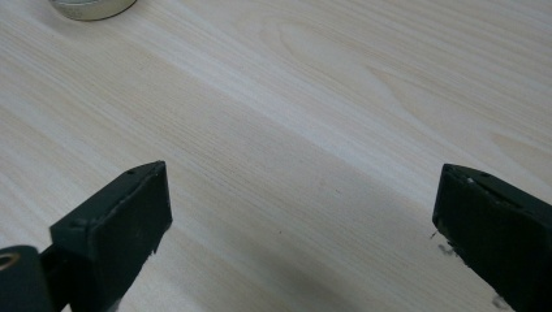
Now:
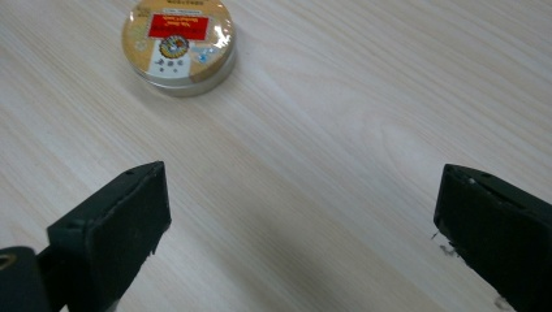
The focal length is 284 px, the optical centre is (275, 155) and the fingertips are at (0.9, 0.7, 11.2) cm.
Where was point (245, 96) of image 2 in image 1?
[153, 16]
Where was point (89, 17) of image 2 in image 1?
out of view
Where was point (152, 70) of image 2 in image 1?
out of view
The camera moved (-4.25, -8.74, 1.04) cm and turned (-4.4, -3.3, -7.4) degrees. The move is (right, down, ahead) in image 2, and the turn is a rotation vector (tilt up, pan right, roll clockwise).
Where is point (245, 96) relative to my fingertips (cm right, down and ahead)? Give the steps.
In image 1: (153, 16)
Lens distortion: small
With the camera's turn undone = (153, 16) rotated by (4.4, 3.3, 7.4) degrees = (188, -23)
Shift in y = -23 - 96 = -119 px
Pixels from centre = -23 - 155 = -178 px
Depth = (focal length * move down - pixels from centre * move ahead) / shift = (284 * (-8.74) - (-178) * 1.04) / (-119) = (-2482.16 - (-185.12)) / (-119) = -2297.04 / (-119) = 19.3 cm
Right of the camera = (x - centre x) * depth / focal length = (245 - 275) * 19.3 / 284 = -2.0 cm
Down from the camera = (y - centre y) * depth / focal length = (96 - 155) * 19.3 / 284 = -4.0 cm
Offset = (right, down, depth) - fingertips = (-2.0, -4.0, 19.3) - (0.9, 0.7, 11.2) = (-2.9, -4.7, 8.1) cm
Between the fingers? no
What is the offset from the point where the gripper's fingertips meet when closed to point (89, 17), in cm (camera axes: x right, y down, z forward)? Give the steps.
In image 1: out of view, so can't triangulate
Estimated depth: about 20.7 cm
Right of the camera: about -13.7 cm
Down from the camera: about -10.2 cm
Offset = (right, down, depth) - fingertips = (-13.7, -10.2, 20.7) - (0.9, 0.7, 11.2) = (-14.6, -10.9, 9.5) cm
Between the fingers? no
